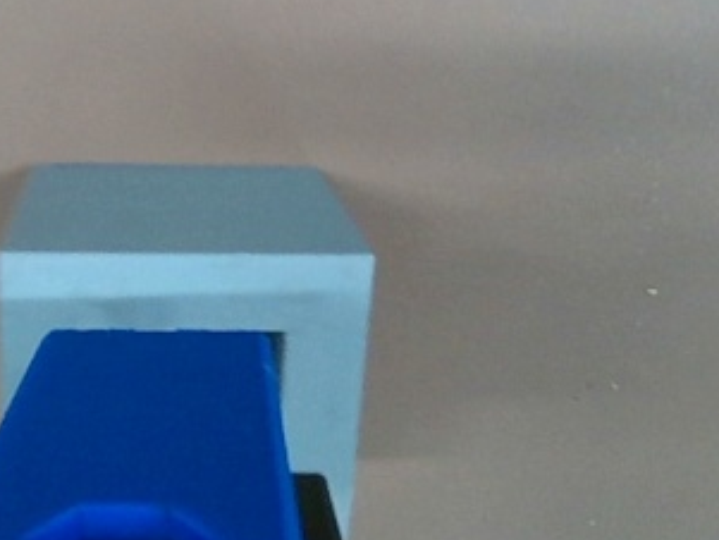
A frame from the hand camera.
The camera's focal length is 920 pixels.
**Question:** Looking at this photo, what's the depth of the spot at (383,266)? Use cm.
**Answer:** 31.6 centimetres

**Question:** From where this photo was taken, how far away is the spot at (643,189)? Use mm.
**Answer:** 328 millimetres

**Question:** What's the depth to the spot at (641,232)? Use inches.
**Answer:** 13.1 inches

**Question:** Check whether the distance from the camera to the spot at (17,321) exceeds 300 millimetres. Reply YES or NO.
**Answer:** NO

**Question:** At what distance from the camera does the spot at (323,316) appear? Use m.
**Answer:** 0.229 metres

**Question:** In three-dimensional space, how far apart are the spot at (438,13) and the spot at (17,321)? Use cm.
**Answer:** 16.1 centimetres

